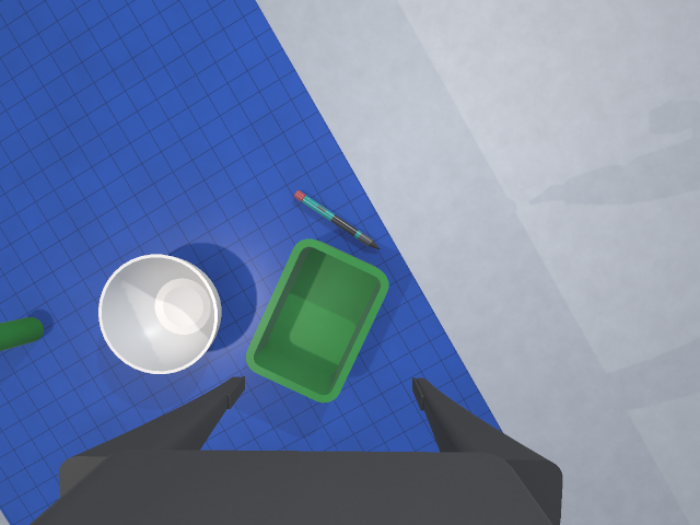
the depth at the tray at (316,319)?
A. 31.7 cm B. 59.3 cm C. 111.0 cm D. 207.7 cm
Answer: A
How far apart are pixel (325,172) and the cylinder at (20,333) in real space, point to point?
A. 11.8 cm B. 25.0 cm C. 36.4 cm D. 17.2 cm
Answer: C
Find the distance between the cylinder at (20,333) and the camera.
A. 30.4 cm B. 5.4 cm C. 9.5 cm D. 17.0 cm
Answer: A
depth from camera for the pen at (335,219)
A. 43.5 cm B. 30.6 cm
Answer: B
